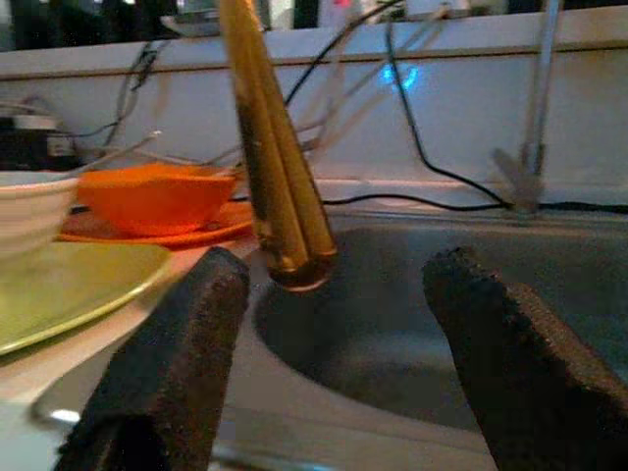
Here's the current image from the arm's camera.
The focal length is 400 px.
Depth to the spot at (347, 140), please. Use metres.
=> Close to 0.533 metres.
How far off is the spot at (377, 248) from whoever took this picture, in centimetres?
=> Its depth is about 45.1 centimetres.
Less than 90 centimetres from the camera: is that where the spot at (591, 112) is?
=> Yes.
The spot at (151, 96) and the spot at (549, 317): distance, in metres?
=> Just about 0.638 metres.
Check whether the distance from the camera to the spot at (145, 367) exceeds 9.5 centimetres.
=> No.
